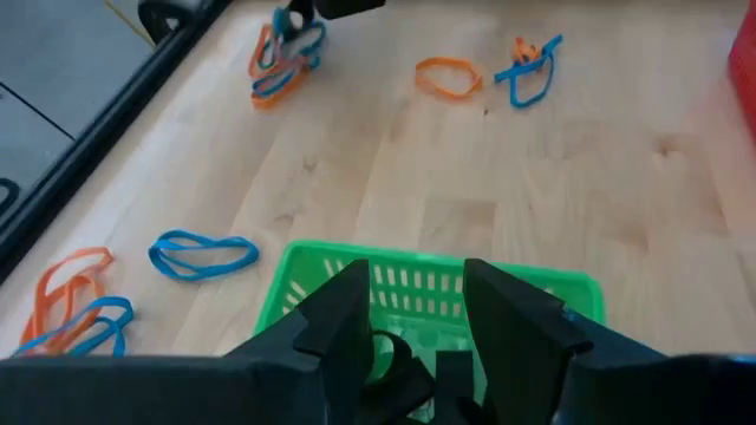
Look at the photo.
- fingertips to the green basket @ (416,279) along approach axis: 7.7 centimetres
